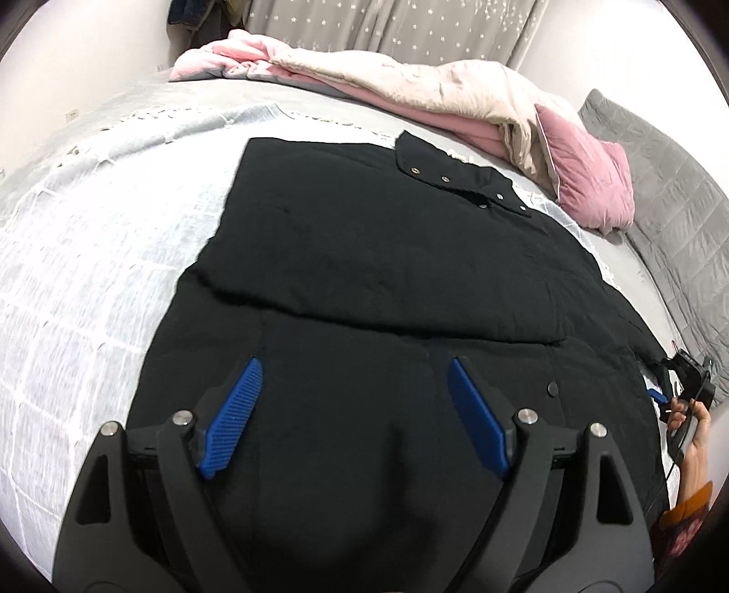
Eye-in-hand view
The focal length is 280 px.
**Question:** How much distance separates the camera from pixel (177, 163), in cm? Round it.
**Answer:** 23 centimeters

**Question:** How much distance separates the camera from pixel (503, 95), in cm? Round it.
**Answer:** 54 centimeters

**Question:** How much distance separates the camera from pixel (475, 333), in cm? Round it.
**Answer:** 19 centimeters

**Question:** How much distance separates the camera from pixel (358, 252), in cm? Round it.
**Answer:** 19 centimeters

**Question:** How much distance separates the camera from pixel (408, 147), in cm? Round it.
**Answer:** 39 centimeters

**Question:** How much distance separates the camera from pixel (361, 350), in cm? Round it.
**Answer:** 16 centimeters

